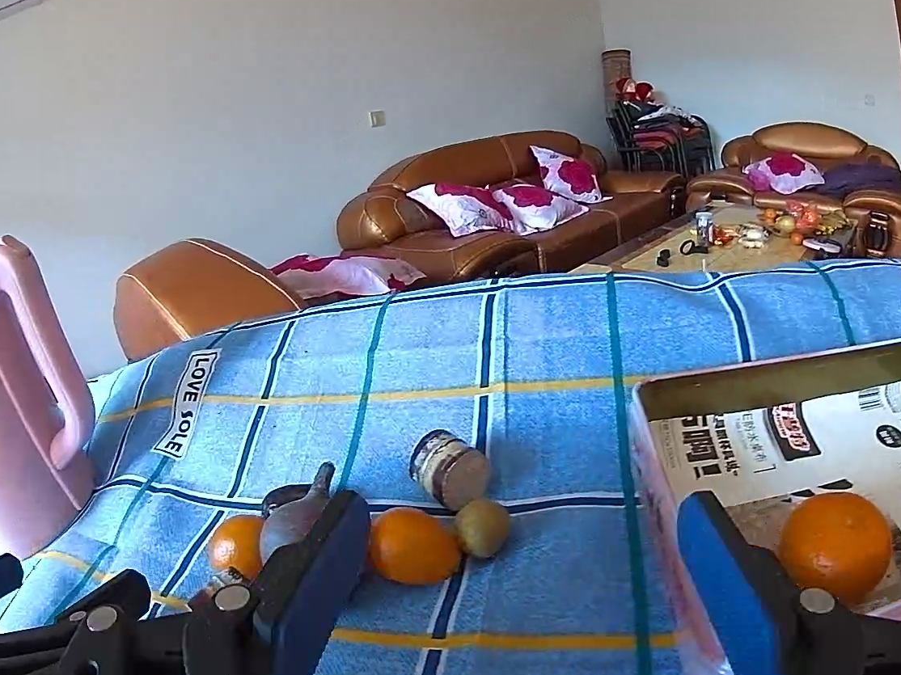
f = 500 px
Does the small brownish-yellow round fruit at pixel (481, 524) measure more than 1 cm in width?
Yep

Which way, right or left, should the orange at pixel (836, 542) be shifted to be centred horizontally in the image?
Left

Direction check: does moving the orange at pixel (836, 542) to the small brownish-yellow round fruit at pixel (481, 524) mean going left or right in the image?
Left

